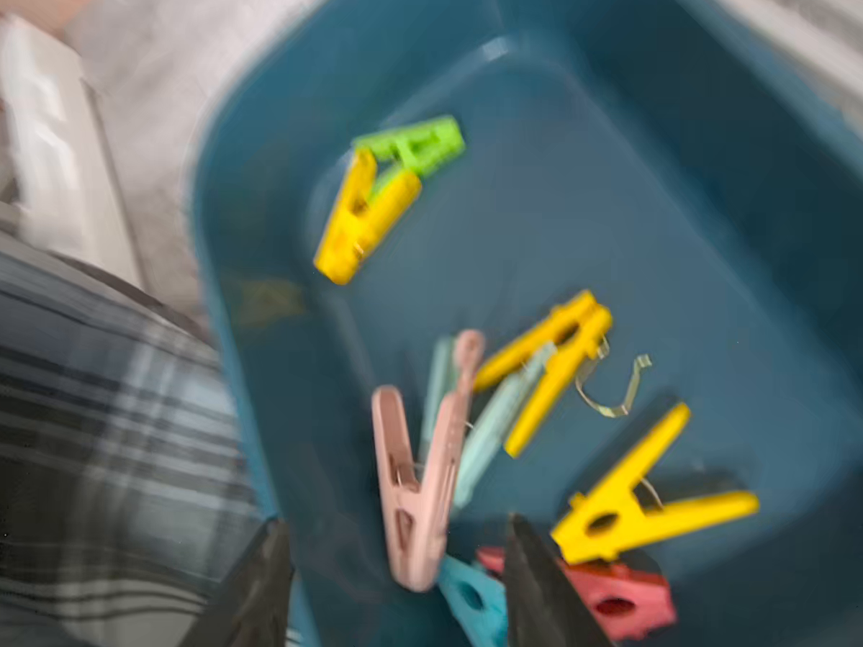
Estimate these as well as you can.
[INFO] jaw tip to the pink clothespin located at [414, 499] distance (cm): 8.1
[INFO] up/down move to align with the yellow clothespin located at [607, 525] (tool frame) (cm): 5.5 down
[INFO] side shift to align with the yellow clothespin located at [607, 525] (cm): 6.8 right
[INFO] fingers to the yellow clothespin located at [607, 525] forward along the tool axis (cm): 4.6
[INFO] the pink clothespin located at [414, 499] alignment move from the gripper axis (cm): 0.4 right / 5.7 down
